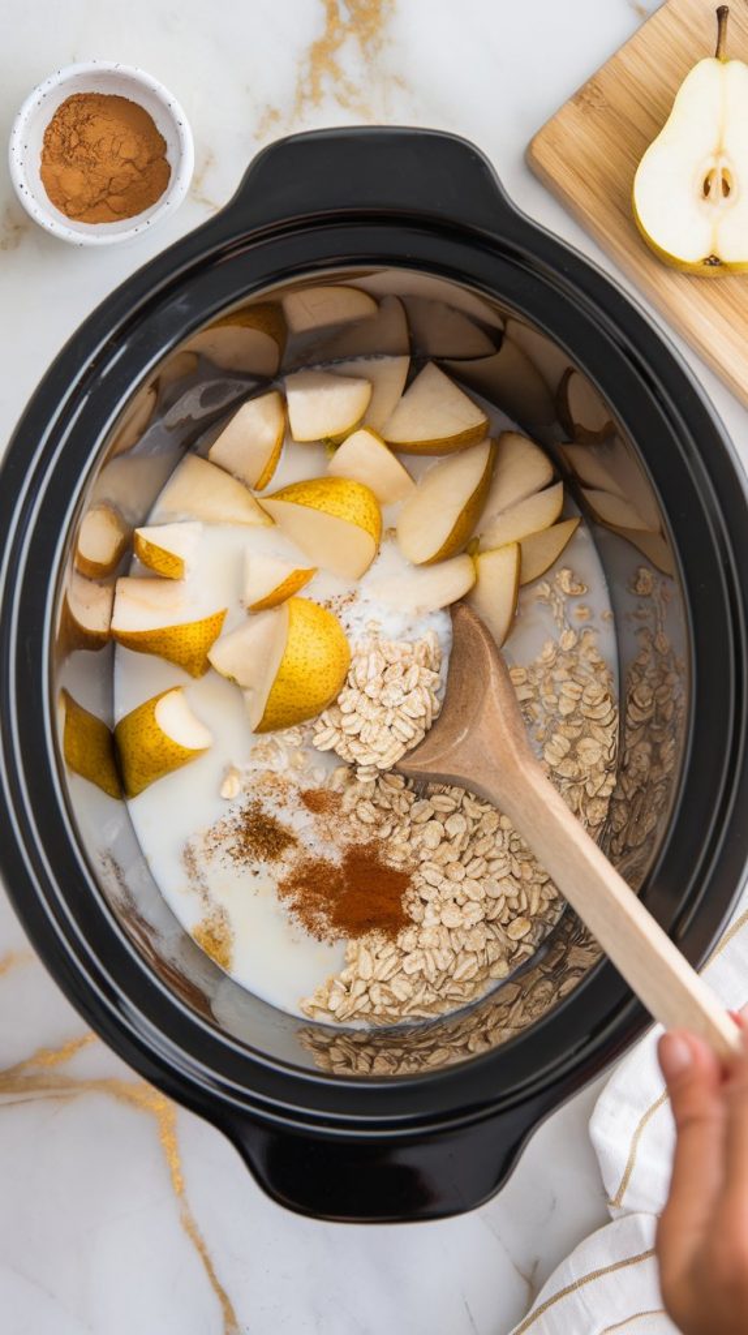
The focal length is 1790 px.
The estimated depth of the sprinkled ground spice @ (x=348, y=894) from the camera is 675mm.
The distance between the camera and the pile of rolled oats @ (x=474, y=848) comes out to 674mm.
The segment joining the pile of rolled oats @ (x=474, y=848) and the sprinkled ground spice @ (x=348, y=894) has a length of 51mm.
A straight line from the point at (x=22, y=240) to the pear wedge with skin @ (x=446, y=506) would be 197mm long.
From the viewpoint of this photo, the small white bowl @ (x=42, y=119) is 681mm away.
